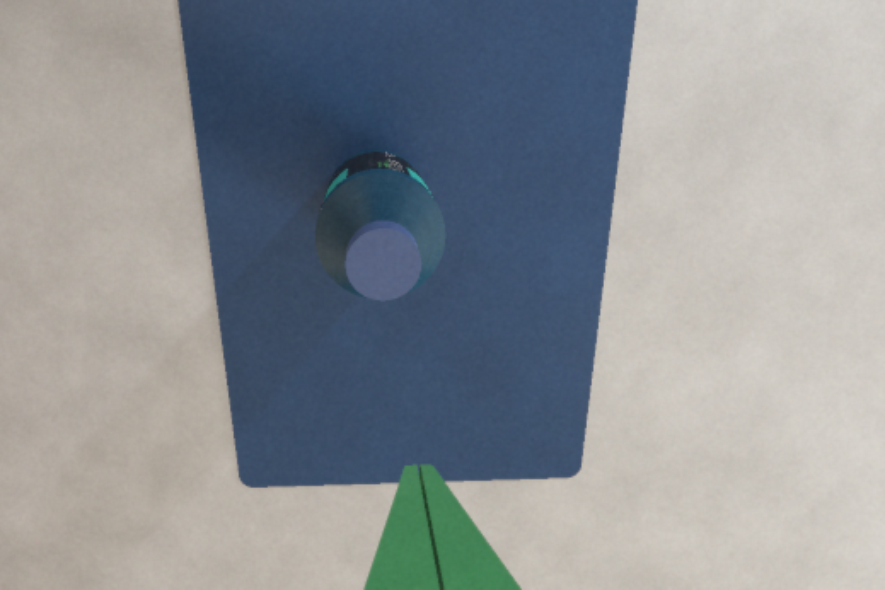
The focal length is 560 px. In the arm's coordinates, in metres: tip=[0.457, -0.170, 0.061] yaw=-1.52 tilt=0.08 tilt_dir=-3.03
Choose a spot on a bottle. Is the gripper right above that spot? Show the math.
Bottle: pixel (379, 219)
Going straight down, the gripper lands at: (392, 288)
Offset right in the picture ≈ -0.005 m
Offset up in the picture ≈ 0.024 m
Picture right, in the arm's axes = (cos(yaw), sin(yaw)) = (cos(-1.52), sin(-1.52)) = (0.051, -0.999)
Picture up, in the arm's axes = (-sin(yaw), cos(yaw)) = (0.999, 0.051)
Move = offset right · picture right + offset up · picture up = -0.005 · (0.051, -0.999) + 0.024 · (0.999, 0.051) = (0.024, 0.006) m
Target = tip + move = (0.457, -0.170) + (0.024, 0.006) = (0.481, -0.164) m
Length of the move = √(0.024² + 0.006²) = 0.025 m
Lined up (within 0.02 m)? 0.025 ≥ 0.02, so no
